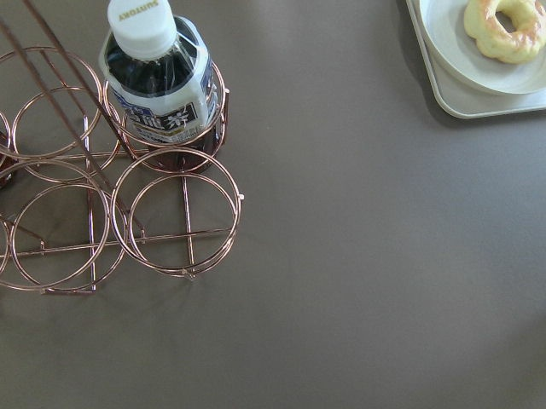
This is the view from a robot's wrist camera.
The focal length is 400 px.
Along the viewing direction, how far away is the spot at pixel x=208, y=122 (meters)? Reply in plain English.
The distance from the camera to the spot at pixel x=208, y=122 is 0.281 m.
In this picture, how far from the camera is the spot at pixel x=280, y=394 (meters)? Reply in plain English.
The distance from the camera to the spot at pixel x=280, y=394 is 0.358 m.
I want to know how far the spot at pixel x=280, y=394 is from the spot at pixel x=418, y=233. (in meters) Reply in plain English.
The Euclidean distance from the spot at pixel x=280, y=394 to the spot at pixel x=418, y=233 measures 0.210 m.
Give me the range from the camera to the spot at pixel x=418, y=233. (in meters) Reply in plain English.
Seen from the camera, the spot at pixel x=418, y=233 lies at a depth of 0.413 m.
